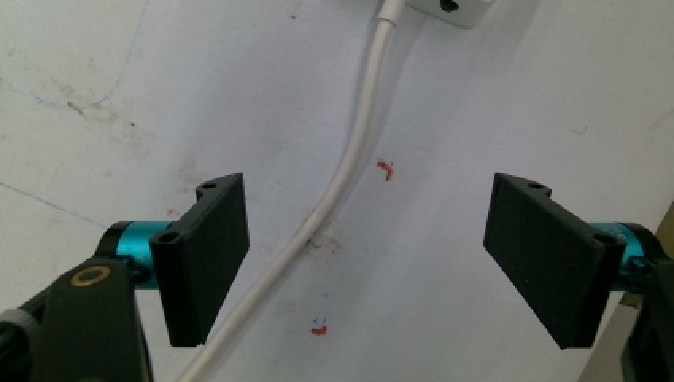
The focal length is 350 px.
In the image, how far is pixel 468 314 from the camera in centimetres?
18.7

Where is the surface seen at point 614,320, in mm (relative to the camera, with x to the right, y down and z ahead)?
(150, 70, 183)

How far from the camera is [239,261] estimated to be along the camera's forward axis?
0.103m

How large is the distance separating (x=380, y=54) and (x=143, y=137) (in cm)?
13.4

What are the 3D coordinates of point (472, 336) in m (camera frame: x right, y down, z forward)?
(0.075, 0.080, 0.188)

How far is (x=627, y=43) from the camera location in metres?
0.174

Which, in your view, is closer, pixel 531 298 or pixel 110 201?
pixel 531 298

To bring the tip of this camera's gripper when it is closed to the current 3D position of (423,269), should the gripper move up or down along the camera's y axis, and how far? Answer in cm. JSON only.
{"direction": "down", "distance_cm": 3.6}

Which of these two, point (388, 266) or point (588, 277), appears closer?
point (588, 277)

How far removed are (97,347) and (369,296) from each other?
15.3 centimetres

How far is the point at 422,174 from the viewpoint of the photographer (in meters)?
0.183

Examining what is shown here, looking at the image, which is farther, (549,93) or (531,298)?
(549,93)

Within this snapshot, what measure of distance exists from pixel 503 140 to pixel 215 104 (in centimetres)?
15.4

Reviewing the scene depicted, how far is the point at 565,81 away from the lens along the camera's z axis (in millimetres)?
177

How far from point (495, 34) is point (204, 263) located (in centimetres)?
17.8

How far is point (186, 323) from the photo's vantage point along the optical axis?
7.4 cm

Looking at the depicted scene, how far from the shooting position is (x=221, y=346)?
0.630ft

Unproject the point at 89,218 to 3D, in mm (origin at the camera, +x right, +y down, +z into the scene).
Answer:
(-138, 16, 192)

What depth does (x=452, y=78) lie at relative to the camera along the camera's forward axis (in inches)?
7.04

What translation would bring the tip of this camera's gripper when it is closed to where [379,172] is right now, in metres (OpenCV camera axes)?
(0.013, -0.016, 0.071)

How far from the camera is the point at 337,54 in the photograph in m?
0.180

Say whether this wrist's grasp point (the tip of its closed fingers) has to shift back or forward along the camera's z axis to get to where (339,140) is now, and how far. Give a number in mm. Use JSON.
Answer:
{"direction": "forward", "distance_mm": 71}

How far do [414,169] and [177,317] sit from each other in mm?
138

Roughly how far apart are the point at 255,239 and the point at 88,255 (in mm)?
97

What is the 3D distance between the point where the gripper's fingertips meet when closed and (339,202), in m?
0.073
